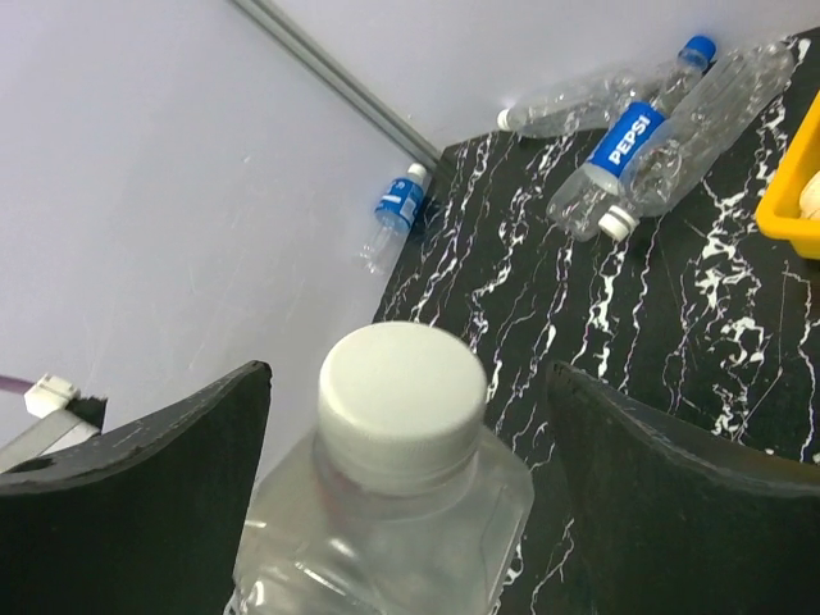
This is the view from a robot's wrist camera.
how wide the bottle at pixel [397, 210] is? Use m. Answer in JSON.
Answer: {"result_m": 0.069}
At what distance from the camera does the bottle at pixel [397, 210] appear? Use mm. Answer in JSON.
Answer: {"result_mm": 819}
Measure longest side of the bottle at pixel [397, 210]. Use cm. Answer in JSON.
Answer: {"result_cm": 20.8}
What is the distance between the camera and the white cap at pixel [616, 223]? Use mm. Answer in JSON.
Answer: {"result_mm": 490}
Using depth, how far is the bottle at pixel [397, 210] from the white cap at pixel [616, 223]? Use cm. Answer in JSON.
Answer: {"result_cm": 40.6}
